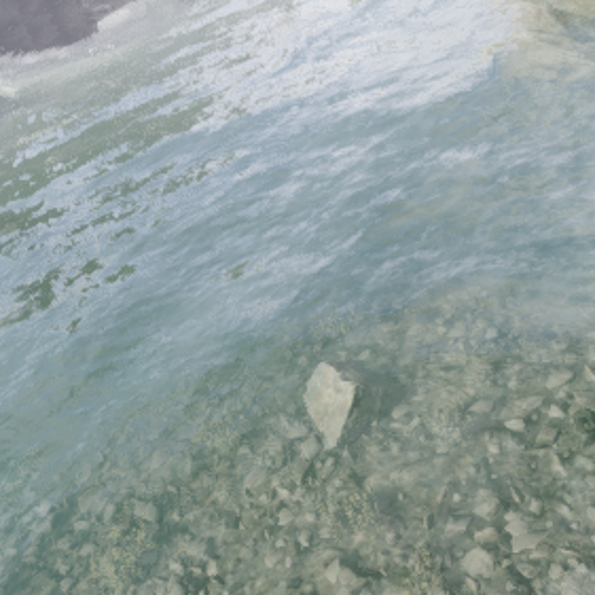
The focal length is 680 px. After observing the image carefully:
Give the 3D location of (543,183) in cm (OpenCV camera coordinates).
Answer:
(317, -141, 872)

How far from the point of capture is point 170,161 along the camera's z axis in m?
13.9

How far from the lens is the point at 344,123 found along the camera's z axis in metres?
11.9

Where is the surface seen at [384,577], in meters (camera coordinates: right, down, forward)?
(0.55, 1.76, 4.00)

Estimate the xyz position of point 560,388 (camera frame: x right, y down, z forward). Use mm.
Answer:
(1887, 661, 4647)

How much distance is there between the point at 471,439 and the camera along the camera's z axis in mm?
4630

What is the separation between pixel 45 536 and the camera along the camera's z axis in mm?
5882

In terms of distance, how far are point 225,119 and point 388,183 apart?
6317 millimetres

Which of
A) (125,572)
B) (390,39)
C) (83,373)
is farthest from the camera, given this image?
(390,39)

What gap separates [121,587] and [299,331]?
9.53 feet

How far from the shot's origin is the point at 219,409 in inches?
238

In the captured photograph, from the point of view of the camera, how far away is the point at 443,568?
3.86 metres

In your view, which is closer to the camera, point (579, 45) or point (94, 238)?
point (579, 45)

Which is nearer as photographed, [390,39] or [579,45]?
[579,45]

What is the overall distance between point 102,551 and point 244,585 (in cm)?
136

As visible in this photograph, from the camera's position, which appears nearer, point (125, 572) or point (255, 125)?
point (125, 572)

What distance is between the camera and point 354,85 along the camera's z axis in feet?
44.2

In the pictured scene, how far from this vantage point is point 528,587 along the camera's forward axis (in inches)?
138

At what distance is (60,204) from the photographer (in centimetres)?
1418

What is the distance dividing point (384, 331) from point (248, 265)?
2892mm

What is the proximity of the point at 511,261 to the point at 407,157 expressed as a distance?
3652mm

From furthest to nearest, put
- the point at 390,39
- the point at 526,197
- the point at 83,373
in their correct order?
the point at 390,39, the point at 526,197, the point at 83,373

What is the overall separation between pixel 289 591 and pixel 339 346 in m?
2.53
